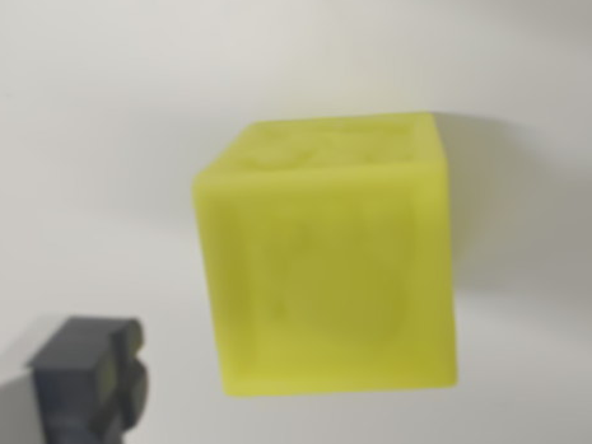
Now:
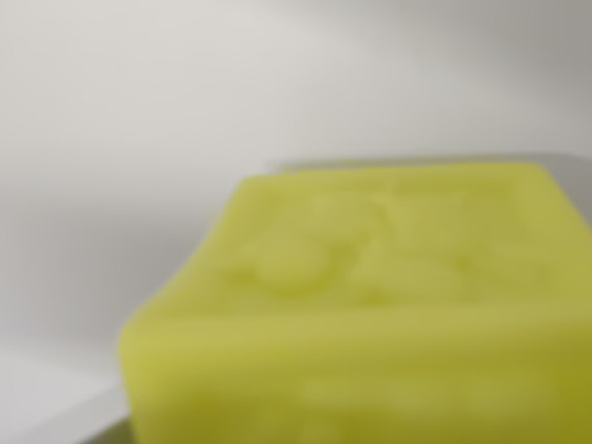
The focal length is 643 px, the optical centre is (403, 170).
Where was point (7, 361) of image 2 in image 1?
[83, 262]
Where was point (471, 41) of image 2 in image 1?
[386, 35]
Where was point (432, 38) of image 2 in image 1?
[361, 34]
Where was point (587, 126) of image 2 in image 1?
[466, 90]
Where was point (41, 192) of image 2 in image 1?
[108, 143]
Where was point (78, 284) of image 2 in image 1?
[132, 205]
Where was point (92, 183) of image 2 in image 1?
[141, 136]
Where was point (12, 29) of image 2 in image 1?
[89, 35]
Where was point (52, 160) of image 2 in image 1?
[115, 121]
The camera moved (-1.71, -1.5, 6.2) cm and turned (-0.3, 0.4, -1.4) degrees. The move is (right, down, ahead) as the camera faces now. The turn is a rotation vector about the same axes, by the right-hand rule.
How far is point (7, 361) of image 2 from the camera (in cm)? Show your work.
Match in image 1: (83, 262)
Lens distortion: small
Without the rotation = (83, 262) rotated by (0.3, -0.4, 1.4) degrees = (75, 251)
Parallax in y = 251 - 361 = -110 px
Pixels from centre = 251 - 170 = 81 px
Depth = (focal length * move down - pixels from centre * move ahead) / parallax = (643 * (-1.5) - 81 * 6.2) / (-110) = (-964.5 - 502.2) / (-110) = -1466.7 / (-110) = 13.3 cm
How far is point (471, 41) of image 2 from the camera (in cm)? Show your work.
Match in image 1: (386, 35)
Lens distortion: small
Without the rotation = (386, 35) rotated by (0.3, -0.4, 1.4) degrees = (385, 31)
Parallax in x = 385 - 471 = -86 px
Pixels from centre = 385 - 403 = -18 px
Depth = (focal length * move right - pixels from centre * move ahead) / parallax = (643 * (-1.71) - (-18) * 6.2) / (-86) = (-1099.53 - (-111.6)) / (-86) = -987.93 / (-86) = 11.5 cm
